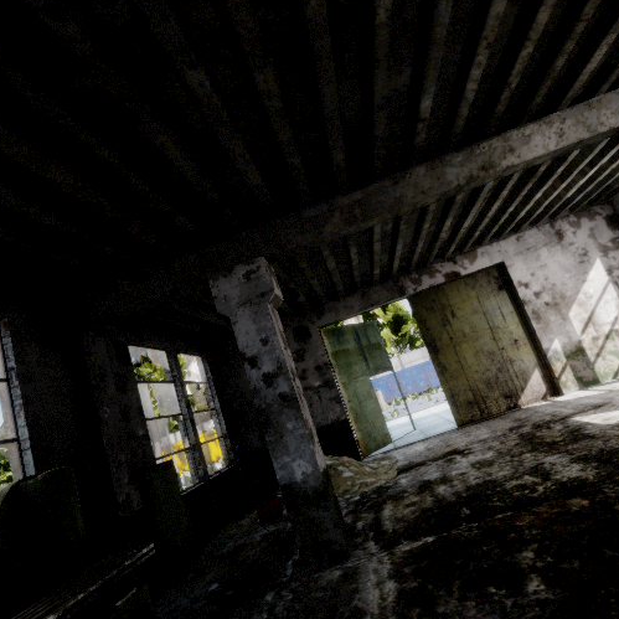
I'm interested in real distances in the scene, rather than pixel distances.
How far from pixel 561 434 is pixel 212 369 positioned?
8.67 meters

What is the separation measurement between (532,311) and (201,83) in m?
10.3

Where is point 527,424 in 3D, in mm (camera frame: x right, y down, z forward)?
(4653, 2463, 8261)

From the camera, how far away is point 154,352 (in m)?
14.1

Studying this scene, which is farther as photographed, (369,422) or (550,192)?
(369,422)

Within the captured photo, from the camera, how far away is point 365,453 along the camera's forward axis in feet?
36.1

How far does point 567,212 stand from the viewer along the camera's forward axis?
10.9m

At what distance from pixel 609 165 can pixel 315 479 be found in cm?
877

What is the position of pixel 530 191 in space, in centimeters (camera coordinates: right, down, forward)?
(479, -254, 856)

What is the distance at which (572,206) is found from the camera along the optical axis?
10.7 metres

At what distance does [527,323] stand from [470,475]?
6212mm

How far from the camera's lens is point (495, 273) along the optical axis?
1125 centimetres

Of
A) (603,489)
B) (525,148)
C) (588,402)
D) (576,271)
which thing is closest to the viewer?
(603,489)

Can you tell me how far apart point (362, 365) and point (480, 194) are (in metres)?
6.48

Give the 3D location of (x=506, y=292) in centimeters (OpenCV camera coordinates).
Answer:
(559, -48, 1110)

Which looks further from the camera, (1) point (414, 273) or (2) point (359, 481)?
(1) point (414, 273)

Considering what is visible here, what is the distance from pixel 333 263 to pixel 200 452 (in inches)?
206

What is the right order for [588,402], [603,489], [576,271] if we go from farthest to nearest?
[576,271] > [588,402] > [603,489]

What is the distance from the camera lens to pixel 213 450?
1228 inches

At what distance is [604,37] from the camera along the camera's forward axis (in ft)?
14.0

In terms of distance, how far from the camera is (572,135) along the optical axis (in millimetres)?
5173

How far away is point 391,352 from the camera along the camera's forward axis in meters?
39.4

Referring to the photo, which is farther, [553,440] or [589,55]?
[553,440]
